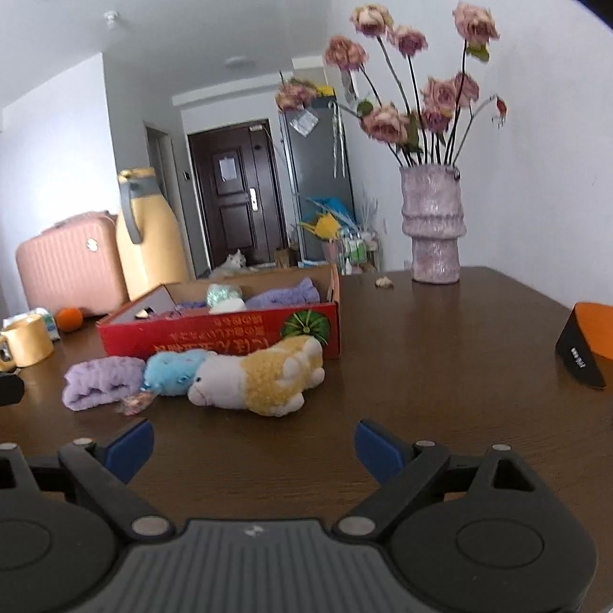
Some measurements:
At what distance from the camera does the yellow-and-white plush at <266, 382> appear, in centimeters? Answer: 30.2cm.
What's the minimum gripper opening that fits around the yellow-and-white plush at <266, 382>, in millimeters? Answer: 57mm.
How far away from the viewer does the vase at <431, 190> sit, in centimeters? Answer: 56.3cm.
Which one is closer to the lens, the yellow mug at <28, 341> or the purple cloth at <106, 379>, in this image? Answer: The purple cloth.
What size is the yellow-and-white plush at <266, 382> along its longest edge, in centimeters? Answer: 13.7cm.
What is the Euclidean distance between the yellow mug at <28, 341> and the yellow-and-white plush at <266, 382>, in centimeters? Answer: 50.9cm.
